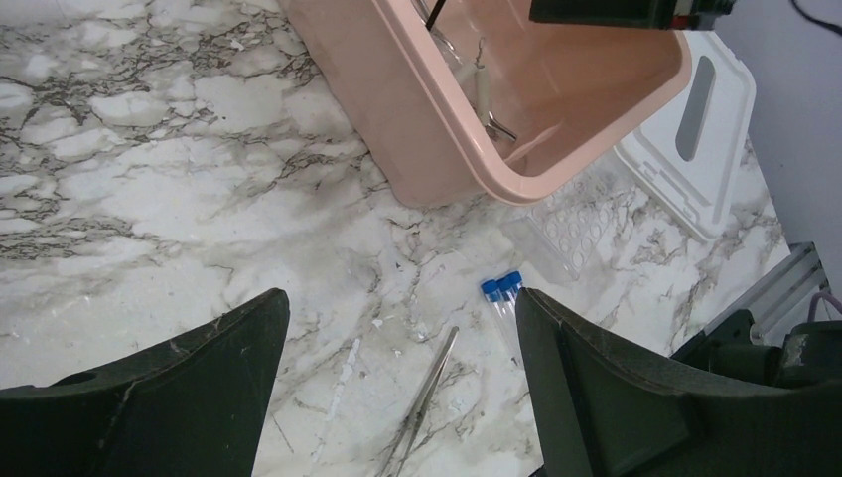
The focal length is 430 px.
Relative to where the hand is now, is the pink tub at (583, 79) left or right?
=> right
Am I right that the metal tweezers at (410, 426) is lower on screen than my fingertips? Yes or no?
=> yes
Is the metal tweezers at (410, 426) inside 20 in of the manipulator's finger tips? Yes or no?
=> yes
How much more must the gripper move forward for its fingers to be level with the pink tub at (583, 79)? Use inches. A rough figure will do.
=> 10 in
